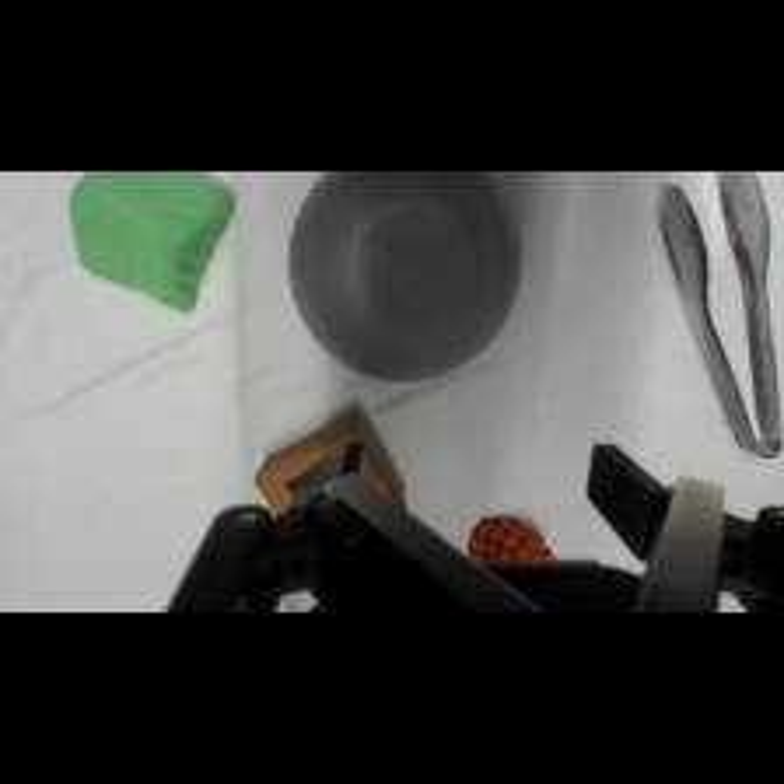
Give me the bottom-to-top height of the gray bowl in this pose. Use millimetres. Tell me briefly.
In this pose, the height of the gray bowl is 67 millimeters.

